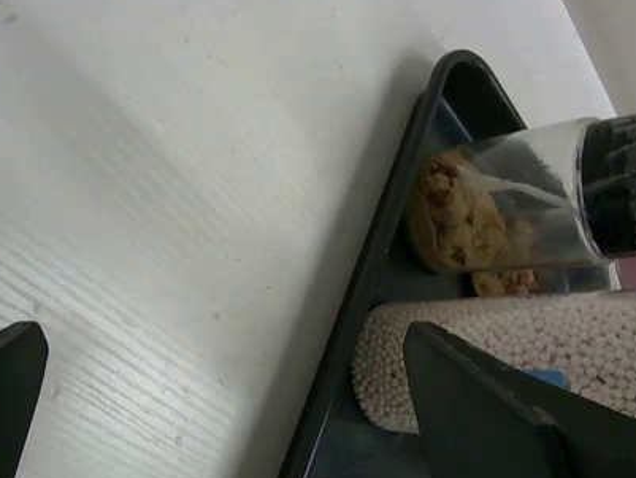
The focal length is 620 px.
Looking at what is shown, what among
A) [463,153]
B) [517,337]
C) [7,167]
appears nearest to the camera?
[7,167]

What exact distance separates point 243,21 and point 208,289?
4.32 inches

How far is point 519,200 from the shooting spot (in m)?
0.28

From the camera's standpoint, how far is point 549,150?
0.27 m

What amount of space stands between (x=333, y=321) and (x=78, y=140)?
0.438ft

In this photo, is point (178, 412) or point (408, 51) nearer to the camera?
point (178, 412)

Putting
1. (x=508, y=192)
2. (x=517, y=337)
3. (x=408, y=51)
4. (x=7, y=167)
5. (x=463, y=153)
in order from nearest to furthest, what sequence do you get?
(x=7, y=167)
(x=517, y=337)
(x=508, y=192)
(x=463, y=153)
(x=408, y=51)

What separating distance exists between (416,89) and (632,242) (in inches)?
5.28

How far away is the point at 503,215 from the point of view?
28.7 cm

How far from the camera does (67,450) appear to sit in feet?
0.57

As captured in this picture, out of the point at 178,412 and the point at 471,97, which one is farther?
the point at 471,97

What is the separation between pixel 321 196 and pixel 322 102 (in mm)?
43

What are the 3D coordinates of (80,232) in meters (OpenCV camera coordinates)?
(-0.074, -0.002, 0.186)

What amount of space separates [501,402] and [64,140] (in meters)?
0.15

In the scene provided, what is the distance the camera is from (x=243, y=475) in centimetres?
22.3

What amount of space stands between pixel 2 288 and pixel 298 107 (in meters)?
0.15

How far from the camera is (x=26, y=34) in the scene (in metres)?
0.18

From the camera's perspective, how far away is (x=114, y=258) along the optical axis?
0.638 feet

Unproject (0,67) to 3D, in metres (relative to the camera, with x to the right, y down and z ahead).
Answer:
(-0.093, -0.051, 0.173)

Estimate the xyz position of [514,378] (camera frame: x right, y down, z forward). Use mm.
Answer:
(32, 23, 104)

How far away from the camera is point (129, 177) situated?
0.662 ft

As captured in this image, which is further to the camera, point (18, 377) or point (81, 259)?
point (81, 259)

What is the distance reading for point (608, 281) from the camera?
12.63 inches
